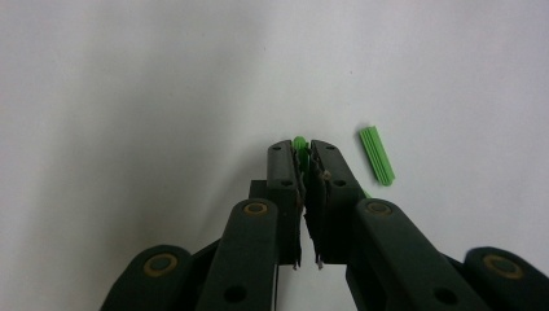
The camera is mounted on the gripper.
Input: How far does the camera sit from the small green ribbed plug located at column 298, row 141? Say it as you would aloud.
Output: twelve centimetres
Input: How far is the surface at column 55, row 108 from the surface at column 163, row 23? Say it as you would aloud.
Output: six centimetres
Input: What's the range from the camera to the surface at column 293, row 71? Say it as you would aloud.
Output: twelve centimetres
